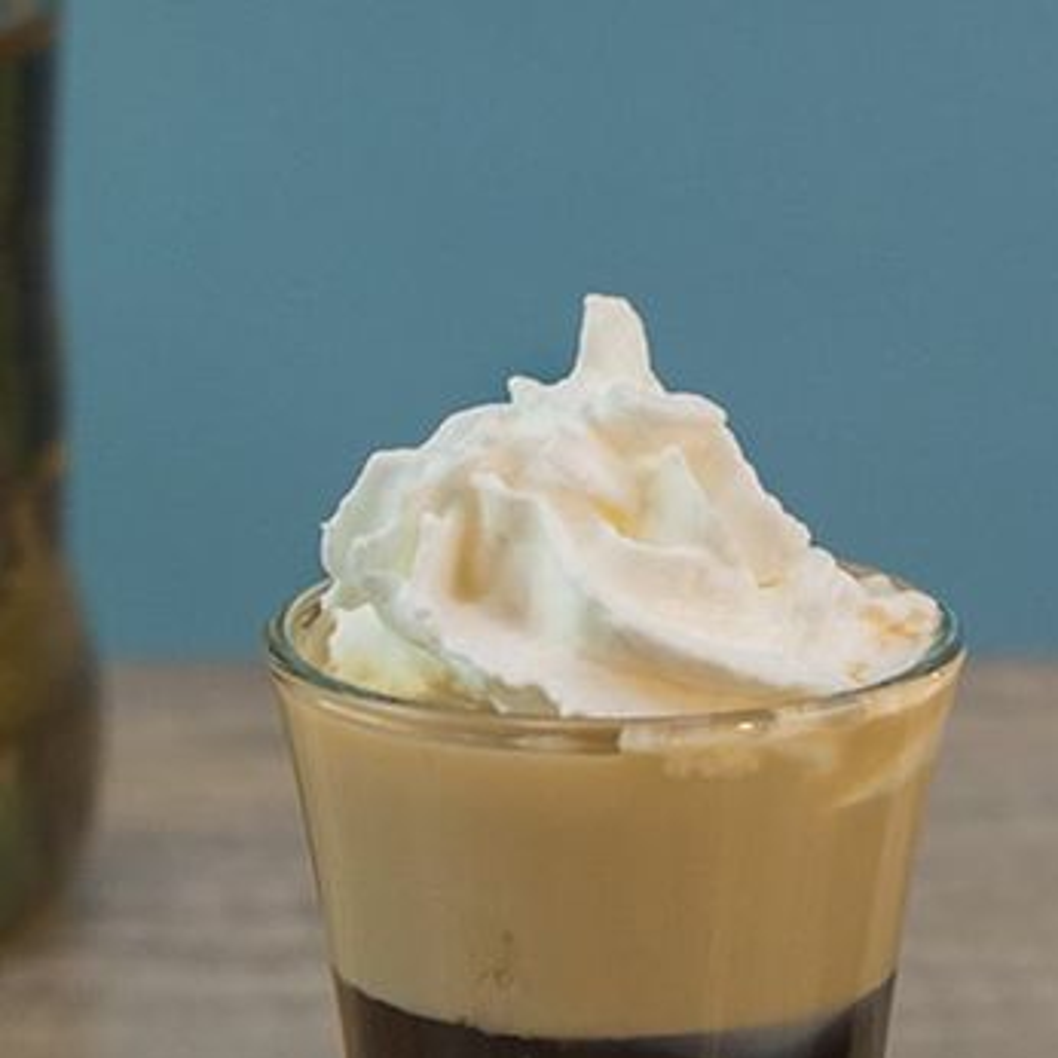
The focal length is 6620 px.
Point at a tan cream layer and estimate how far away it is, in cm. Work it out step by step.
Location: (616, 860)
Edge pixels: (316, 860), (909, 854)
Size in pixels = √((909 − 316)² + (860 − 854)²) = 593 px
True size ≈ 4.1 cm
Distance from the camera = focal length × true size / size in pixels = 6620 × 4.1 / 593 = 45.8 cm
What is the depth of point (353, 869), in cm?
46.4
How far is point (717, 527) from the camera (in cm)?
46.5
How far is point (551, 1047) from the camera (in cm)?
46.3
